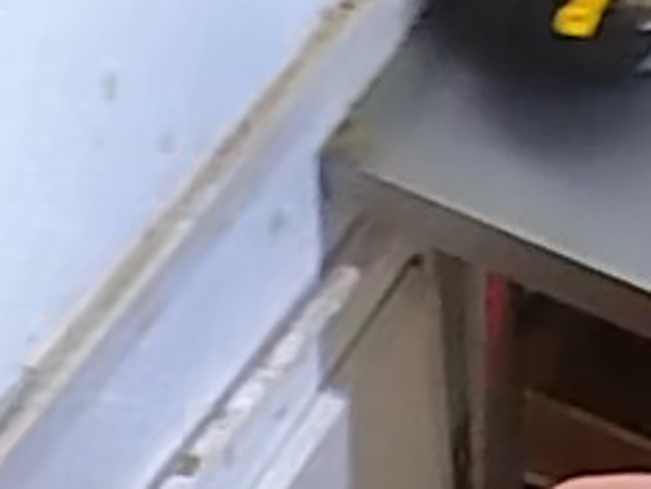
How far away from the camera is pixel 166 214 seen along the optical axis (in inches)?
28.39

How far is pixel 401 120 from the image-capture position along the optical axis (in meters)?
0.830

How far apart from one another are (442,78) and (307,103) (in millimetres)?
95

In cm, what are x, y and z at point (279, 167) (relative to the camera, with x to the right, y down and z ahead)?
(-2.2, -3.8, 79.6)

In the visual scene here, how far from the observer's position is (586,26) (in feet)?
2.379

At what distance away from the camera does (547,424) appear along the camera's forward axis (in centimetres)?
121.9

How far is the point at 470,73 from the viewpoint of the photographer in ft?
2.772

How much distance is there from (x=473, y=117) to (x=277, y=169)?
0.376 feet

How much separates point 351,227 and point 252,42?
118mm

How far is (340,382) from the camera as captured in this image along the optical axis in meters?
1.033

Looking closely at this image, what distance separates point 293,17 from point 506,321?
38.7 centimetres

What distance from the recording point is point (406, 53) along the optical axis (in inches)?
33.67

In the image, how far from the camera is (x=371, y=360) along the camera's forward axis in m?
1.028

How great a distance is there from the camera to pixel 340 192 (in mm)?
872

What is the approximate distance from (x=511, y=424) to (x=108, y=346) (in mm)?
550

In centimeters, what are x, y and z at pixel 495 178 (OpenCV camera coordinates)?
(9.1, -3.5, 86.2)

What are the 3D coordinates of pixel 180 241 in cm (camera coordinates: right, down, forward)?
(-6.3, -0.2, 72.4)

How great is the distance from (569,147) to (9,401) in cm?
33.7
